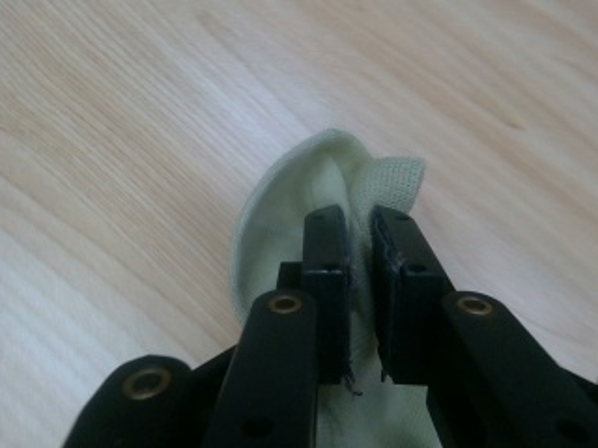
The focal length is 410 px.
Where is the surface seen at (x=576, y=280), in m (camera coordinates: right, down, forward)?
(0.120, 0.025, 0.169)

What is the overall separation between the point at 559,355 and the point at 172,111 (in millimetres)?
189

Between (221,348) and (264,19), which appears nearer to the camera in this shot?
(221,348)

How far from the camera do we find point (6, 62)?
0.172 metres

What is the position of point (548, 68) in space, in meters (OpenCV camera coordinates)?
(0.126, -0.079, 0.198)

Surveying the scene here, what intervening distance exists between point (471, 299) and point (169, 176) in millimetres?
129

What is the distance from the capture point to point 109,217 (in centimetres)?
15.9

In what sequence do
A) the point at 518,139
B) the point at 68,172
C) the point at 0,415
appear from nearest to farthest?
the point at 0,415
the point at 68,172
the point at 518,139

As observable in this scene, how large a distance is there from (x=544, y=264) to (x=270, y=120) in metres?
0.134

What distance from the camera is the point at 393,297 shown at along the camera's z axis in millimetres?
79

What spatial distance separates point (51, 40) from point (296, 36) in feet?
0.346

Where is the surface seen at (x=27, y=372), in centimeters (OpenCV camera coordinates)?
(-9.3, 5.1, 14.2)

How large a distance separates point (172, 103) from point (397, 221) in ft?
0.393

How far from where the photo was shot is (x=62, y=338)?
146mm

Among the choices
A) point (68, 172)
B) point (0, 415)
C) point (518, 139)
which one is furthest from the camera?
point (518, 139)

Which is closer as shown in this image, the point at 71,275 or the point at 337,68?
the point at 71,275

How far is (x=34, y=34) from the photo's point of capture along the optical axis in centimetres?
17.7

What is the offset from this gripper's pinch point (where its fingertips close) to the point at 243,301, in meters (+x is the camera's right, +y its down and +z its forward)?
(-0.031, 0.019, 0.021)

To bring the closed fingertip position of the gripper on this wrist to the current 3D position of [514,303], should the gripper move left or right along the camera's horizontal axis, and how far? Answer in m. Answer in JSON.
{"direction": "right", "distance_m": 0.076}

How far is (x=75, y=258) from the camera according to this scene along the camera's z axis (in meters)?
0.154

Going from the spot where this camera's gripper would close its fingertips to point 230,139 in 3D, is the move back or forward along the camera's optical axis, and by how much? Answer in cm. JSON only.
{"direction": "forward", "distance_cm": 6.0}

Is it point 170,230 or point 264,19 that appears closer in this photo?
point 170,230

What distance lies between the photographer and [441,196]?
17.4 centimetres

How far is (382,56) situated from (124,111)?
11.8 centimetres

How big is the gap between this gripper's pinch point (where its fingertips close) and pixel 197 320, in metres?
0.071

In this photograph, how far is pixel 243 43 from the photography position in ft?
0.607

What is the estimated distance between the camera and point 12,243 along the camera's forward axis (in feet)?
0.502
